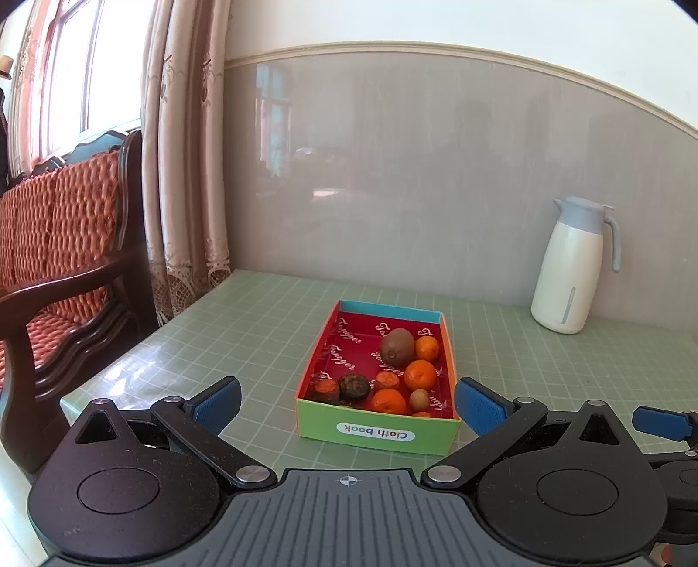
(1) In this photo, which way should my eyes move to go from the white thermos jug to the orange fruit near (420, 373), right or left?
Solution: left
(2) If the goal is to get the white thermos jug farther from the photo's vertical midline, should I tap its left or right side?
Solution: left
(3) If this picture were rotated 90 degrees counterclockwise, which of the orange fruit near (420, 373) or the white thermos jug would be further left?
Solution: the white thermos jug
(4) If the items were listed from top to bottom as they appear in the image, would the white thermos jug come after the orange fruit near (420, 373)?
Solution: no
